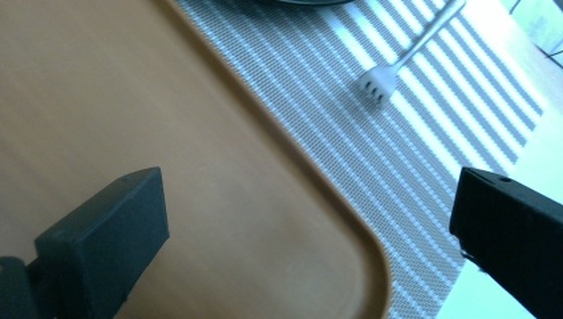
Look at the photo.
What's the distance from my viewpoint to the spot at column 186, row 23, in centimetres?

Roughly 14.4 cm.

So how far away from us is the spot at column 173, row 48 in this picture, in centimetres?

The depth is 14.7 cm.

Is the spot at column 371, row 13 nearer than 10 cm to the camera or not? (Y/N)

N

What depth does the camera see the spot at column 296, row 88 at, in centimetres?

I'd say 17.1 cm.

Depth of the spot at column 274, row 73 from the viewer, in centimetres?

It's about 16.8 cm away.

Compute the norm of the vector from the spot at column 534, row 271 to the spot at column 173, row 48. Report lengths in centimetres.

They're about 16.2 cm apart.

